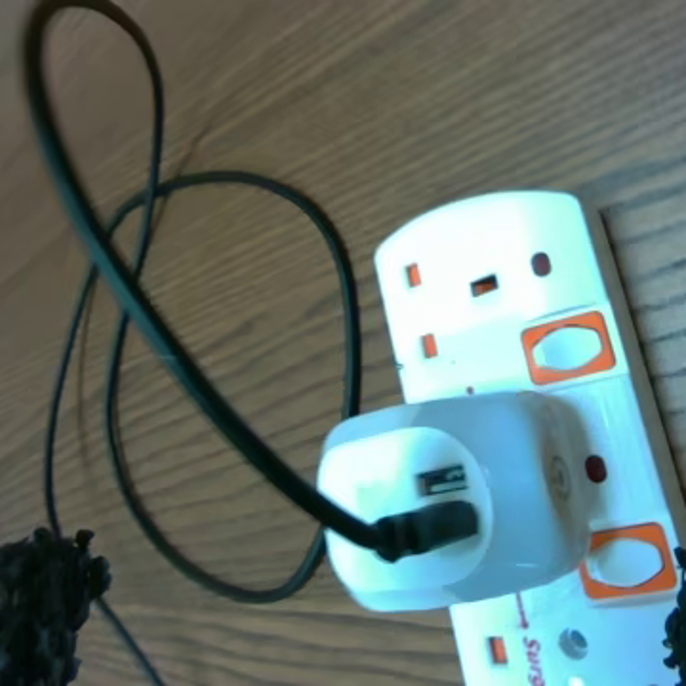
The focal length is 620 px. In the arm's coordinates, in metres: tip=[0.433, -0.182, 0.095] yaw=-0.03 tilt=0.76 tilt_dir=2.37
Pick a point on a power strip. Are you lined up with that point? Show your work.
Power strip: pixel (498, 279)
Going straight down, the gripper lands at: (512, 512)
Error right in the image ≈ -0.018 m
Error up in the image ≈ 0.056 m
Image right, in the arm's axes = (cos(yaw), sin(yaw)) = (cos(-0.03), sin(-0.03)) = (1.000, -0.030)
Image up, in the arm's axes = (-sin(yaw), cos(yaw)) = (0.030, 1.000)
Move = error right × image right + error up × image up = -0.018 × (1.000, -0.030) + 0.056 × (0.030, 1.000) = (-0.016, 0.057) m
New position = tip + move = (0.433, -0.182) + (-0.016, 0.057) = (0.417, -0.125) m
Distance to move = √((-0.016)² + 0.057²) = 0.059 m
Lined up (within 0.02 m)? 0.059 ≥ 0.02, so no
